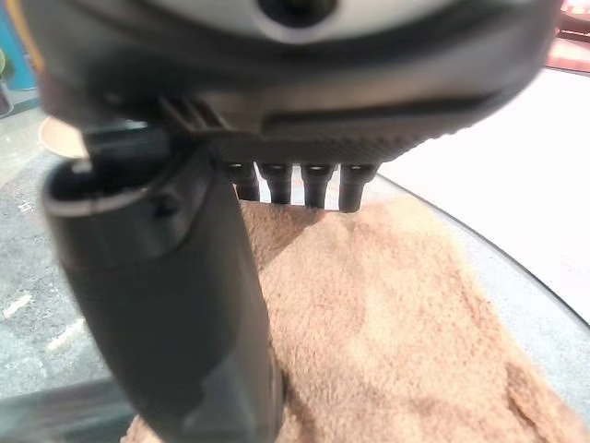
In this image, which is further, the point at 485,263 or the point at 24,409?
the point at 485,263

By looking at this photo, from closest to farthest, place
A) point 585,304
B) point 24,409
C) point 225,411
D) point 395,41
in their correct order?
1. point 395,41
2. point 225,411
3. point 24,409
4. point 585,304

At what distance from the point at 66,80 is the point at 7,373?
8.47 inches

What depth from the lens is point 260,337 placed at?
84mm

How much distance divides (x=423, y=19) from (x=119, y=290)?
0.070m

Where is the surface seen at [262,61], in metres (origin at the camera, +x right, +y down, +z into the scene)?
(-0.006, -0.030, 0.051)

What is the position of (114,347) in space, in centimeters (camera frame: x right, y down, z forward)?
(-3.6, 2.3, 5.5)

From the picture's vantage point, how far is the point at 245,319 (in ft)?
0.230

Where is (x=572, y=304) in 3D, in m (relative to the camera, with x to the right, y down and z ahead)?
(0.187, 0.051, 0.186)

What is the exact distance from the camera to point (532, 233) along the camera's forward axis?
23.5 cm

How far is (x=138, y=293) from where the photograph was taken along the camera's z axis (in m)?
0.051

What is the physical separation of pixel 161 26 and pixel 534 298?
246 mm

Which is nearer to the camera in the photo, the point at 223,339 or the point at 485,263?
the point at 223,339

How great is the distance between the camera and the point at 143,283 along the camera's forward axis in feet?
0.166

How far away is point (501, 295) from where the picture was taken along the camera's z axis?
187 millimetres

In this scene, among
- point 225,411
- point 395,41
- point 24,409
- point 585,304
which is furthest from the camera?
point 585,304

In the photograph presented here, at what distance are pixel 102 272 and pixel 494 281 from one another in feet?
0.755

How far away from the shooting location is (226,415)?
7.2 cm

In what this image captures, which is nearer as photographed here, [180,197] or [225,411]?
[180,197]

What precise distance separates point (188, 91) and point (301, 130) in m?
0.024

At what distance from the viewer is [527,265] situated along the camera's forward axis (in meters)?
0.210

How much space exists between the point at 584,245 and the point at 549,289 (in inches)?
2.89

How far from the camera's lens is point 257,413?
0.086 metres
